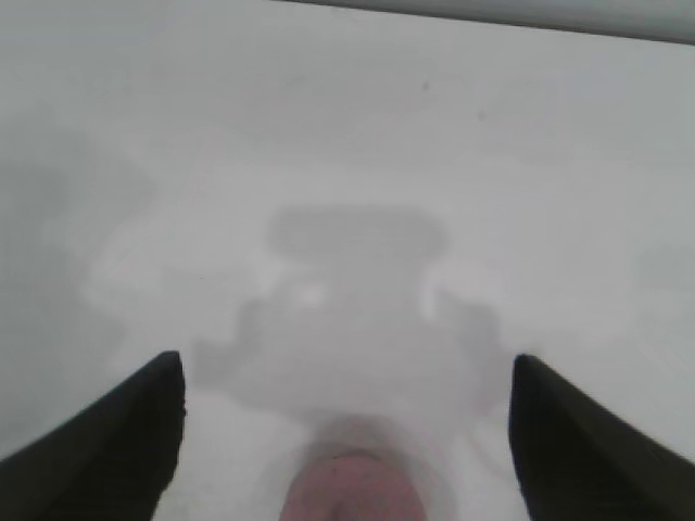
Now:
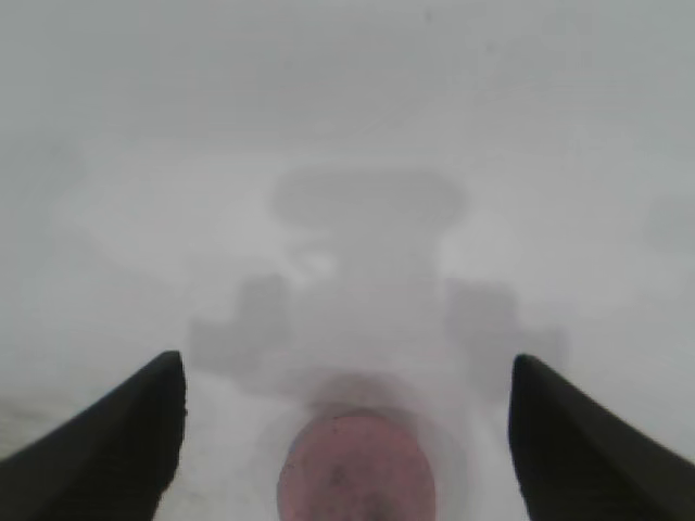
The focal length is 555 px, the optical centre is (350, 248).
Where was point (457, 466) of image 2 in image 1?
[447, 504]
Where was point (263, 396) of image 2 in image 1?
[265, 436]
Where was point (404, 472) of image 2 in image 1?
[398, 510]
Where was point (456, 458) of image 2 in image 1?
[446, 496]
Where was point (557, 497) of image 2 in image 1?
on the gripper
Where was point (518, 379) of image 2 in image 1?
on the gripper
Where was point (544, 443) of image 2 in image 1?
on the gripper
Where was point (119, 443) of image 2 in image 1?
on the gripper
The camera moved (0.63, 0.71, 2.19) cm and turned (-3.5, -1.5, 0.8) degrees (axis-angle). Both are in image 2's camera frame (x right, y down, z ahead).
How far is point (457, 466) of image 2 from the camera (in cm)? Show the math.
Match in image 1: (447, 504)
Lens distortion: small
Without the rotation = (447, 504) rotated by (3.5, 1.5, -0.8) degrees = (463, 464)
Shift in x = 463 - 457 = 6 px, too small to triangulate
Estimated depth ≈ 22.8 cm
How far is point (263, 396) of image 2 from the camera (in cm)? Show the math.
Match in image 1: (265, 436)
Lens distortion: small
Without the rotation = (265, 436) rotated by (3.5, 1.5, -0.8) degrees = (284, 399)
Shift in x = 284 - 263 = 21 px
Pixels from centre = 284 - 350 = -66 px
Depth = (focal length × move right - pixels from centre × move ahead) / shift = (555 × 0.63 - (-66) × 2.19) / 21 = (349.65 - (-144.54)) / 21 = 494.19 / 21 = 23.5 cm
